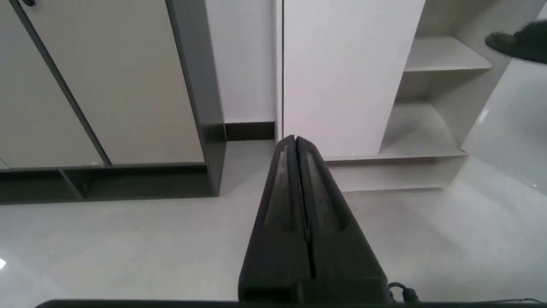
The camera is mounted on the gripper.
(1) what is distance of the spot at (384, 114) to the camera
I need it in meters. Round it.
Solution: 0.59
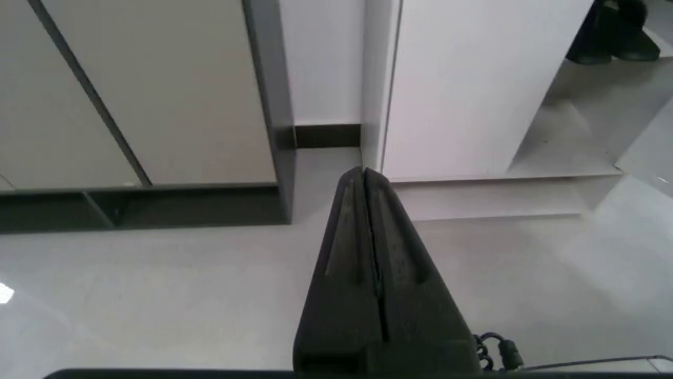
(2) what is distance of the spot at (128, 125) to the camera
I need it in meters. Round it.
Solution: 0.51
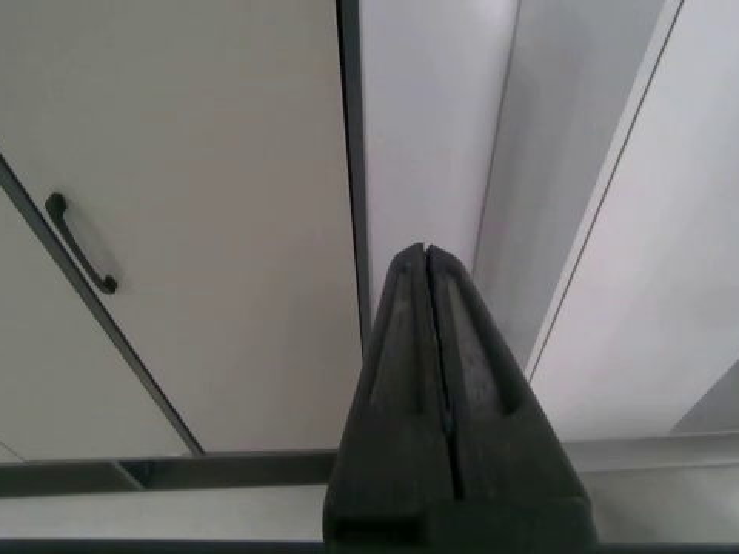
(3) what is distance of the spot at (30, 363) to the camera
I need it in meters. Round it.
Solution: 0.51
